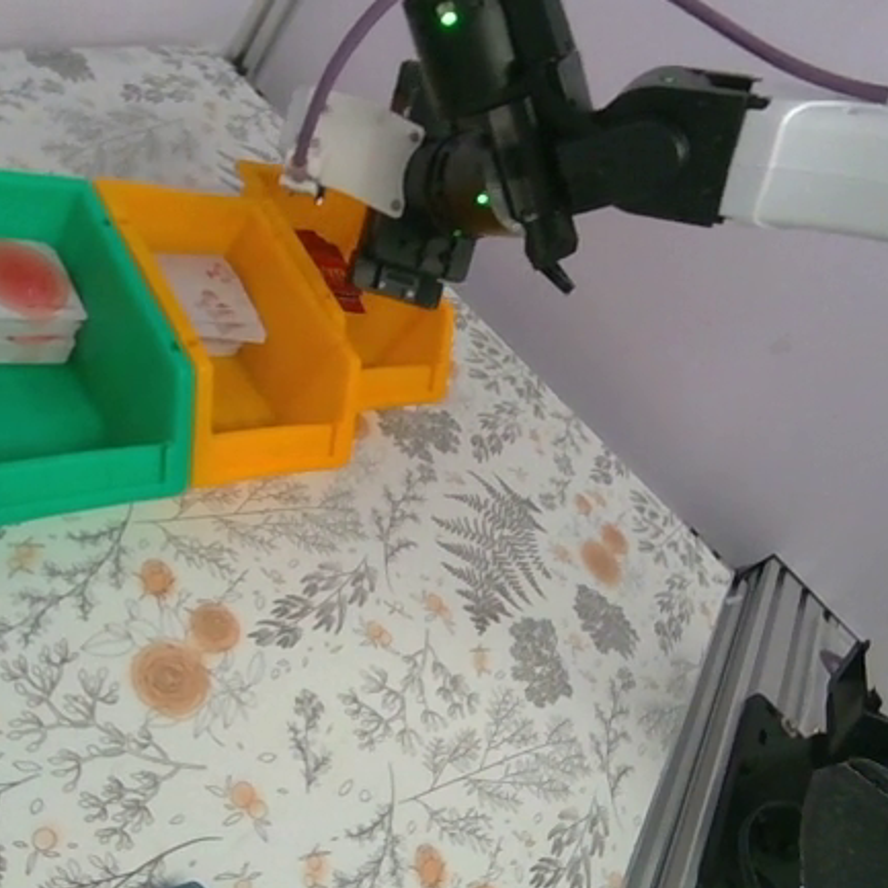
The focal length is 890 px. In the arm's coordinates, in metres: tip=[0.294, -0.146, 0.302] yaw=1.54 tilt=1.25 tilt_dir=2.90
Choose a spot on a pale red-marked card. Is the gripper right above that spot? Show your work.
Pale red-marked card: at (5, 288)
Spot straight below the gripper: below the image
Offset right in the image ~ -0.080 m
Offset up in the image ~ 0.354 m
Image right, in the arm's axes = (cos(yaw), sin(yaw)) = (cos(1.54), sin(1.54)) = (0.031, 1.000)
Image up, in the arm's axes = (-sin(yaw), cos(yaw)) = (-1.000, 0.031)
Move = offset right * image right + offset up * image up = -0.080 * (0.031, 1.000) + 0.354 * (-1.000, 0.031) = (-0.356, -0.069) m
Goal = tip + move = (0.294, -0.146) + (-0.356, -0.069) = (-0.062, -0.215) m
Distance to move = sqrt((-0.356)**2 + (-0.069)**2) = 0.363 m
Lined up (within 0.02 m)? 0.363 >= 0.02, so no
